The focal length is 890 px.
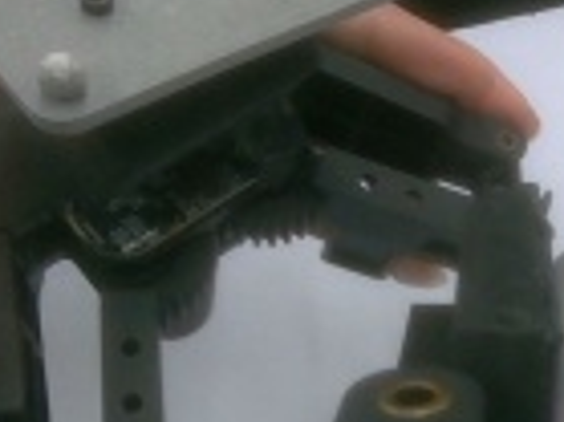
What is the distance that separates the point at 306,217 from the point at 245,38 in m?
0.055

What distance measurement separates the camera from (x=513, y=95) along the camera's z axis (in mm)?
210

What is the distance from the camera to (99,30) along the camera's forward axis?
14.3 cm

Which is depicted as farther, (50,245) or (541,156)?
(541,156)

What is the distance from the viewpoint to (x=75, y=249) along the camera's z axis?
0.180 metres

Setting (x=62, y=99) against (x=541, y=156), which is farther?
(x=541, y=156)

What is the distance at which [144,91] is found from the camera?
0.467ft

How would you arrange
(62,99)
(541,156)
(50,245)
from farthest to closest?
(541,156)
(50,245)
(62,99)

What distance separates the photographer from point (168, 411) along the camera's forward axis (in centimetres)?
33.5

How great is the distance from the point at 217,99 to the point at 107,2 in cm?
4.0

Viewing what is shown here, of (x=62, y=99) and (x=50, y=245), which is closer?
(x=62, y=99)

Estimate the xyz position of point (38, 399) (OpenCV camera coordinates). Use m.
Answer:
(-0.041, 0.033, 0.173)

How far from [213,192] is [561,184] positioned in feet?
0.737

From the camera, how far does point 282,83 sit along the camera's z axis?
0.182 meters

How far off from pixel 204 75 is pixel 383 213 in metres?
0.056

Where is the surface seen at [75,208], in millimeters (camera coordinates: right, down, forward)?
(-36, 0, 177)

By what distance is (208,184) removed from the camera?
0.181 metres

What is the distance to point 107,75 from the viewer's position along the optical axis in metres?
0.142

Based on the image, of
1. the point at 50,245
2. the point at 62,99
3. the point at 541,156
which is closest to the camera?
the point at 62,99

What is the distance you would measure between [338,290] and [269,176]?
0.585 feet

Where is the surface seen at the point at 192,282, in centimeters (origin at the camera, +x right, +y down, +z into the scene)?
(-1.7, 1.4, 18.8)

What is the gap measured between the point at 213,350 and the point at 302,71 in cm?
18.7

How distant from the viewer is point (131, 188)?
0.177 m
